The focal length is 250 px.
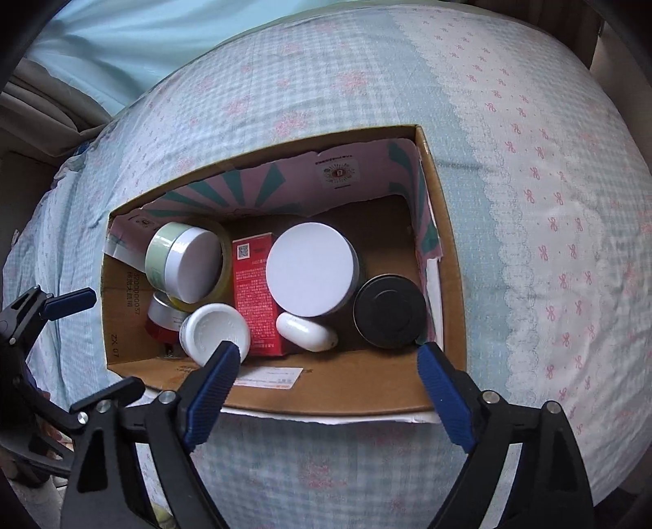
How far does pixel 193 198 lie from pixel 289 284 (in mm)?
121

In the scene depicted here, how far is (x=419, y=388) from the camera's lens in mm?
125

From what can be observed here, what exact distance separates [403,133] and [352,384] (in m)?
0.16

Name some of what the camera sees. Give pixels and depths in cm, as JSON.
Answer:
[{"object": "black-lidded jar", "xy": [388, 311], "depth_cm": 16.5}, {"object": "white-lidded jar", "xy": [309, 268], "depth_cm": 17.4}, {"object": "white oval case", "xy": [306, 332], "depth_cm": 17.4}]

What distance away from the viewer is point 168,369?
0.620 ft

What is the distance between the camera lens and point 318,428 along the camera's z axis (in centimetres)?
21.0

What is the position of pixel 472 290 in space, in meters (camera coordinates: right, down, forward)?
(0.130, 0.010, 0.196)

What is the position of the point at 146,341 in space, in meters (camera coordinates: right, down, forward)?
(-0.207, 0.072, 0.227)

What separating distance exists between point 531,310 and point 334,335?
0.19m

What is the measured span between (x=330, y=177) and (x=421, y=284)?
4.48 inches

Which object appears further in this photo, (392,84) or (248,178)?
(392,84)

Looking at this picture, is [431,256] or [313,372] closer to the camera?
[431,256]

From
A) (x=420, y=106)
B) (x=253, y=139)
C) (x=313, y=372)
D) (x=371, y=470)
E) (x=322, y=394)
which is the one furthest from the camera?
(x=253, y=139)

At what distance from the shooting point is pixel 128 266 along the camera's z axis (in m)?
0.22

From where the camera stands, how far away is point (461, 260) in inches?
7.89

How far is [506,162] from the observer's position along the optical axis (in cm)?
19.1

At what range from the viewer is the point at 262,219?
239mm

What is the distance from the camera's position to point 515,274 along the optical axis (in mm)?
185
